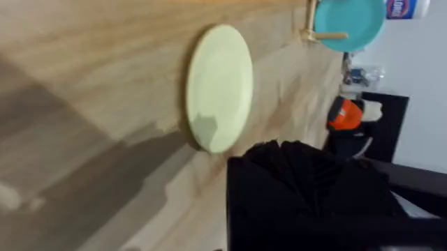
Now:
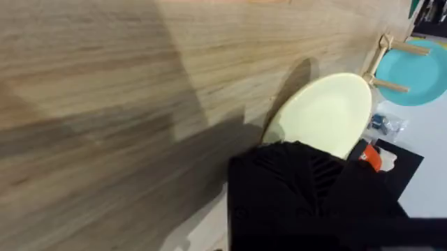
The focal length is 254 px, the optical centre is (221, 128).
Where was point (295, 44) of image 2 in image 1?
[171, 16]
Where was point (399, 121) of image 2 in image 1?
[376, 70]
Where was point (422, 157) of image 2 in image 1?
[407, 98]
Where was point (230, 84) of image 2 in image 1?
[89, 71]
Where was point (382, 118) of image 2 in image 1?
[360, 71]
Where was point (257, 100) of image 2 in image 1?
[145, 81]
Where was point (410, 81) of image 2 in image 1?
[348, 26]
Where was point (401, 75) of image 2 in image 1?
[338, 23]
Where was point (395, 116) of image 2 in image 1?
[371, 65]
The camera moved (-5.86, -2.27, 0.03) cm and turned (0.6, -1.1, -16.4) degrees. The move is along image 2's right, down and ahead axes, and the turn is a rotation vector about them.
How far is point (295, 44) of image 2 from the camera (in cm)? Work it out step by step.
In image 1: (171, 16)
Lens distortion: small
Without the rotation = (171, 16) rotated by (-0.6, 1.1, 16.4) degrees = (209, 11)
Shift in x = 209 - 295 = -86 px
Pixels from centre = 209 - 221 = -12 px
Depth = (focal length * move right - pixels from centre * move ahead) / shift = (254 * (-5.86) - (-12) * 0.03) / (-86) = (-1488.44 - (-0.36)) / (-86) = -1488.08 / (-86) = 17.3 cm
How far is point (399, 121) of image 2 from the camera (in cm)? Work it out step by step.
In image 1: (376, 70)
Lens distortion: small
Without the rotation = (376, 70) rotated by (-0.6, 1.1, 16.4) degrees = (392, 119)
Shift in x = 392 - 399 = -7 px, too small to triangulate
Depth by eye: about 223.5 cm
